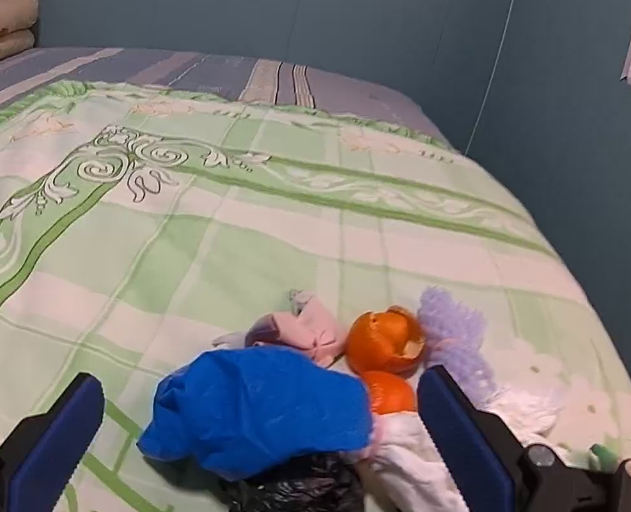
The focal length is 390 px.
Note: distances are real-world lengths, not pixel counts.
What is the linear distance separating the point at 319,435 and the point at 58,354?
183 mm

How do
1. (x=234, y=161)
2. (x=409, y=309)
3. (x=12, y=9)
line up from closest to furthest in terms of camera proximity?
(x=409, y=309)
(x=234, y=161)
(x=12, y=9)

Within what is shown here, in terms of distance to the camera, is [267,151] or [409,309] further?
[267,151]

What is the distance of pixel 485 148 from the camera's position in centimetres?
148.0

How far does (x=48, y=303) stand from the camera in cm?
23.7

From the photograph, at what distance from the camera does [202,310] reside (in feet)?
0.899

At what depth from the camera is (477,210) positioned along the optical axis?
0.492m

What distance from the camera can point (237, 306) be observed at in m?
0.286

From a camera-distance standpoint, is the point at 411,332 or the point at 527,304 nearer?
the point at 411,332

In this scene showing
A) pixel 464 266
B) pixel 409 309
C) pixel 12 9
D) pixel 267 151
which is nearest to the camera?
pixel 409 309

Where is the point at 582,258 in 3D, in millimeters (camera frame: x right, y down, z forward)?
(698, 3, 848)

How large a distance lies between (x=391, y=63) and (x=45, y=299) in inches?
61.48

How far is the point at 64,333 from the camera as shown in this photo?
0.221 metres

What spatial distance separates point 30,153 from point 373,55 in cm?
139.2

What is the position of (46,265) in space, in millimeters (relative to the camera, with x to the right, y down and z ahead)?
(-218, 7, 266)

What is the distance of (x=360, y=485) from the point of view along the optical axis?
0.146 meters

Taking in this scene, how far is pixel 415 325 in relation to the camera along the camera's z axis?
0.281 metres

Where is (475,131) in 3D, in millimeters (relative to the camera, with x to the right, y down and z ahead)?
(722, -542, 1577)

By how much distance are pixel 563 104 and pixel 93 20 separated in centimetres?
186.8

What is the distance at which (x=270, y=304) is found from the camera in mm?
296

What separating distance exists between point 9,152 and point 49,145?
2.36 inches

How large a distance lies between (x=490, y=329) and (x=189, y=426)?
278mm
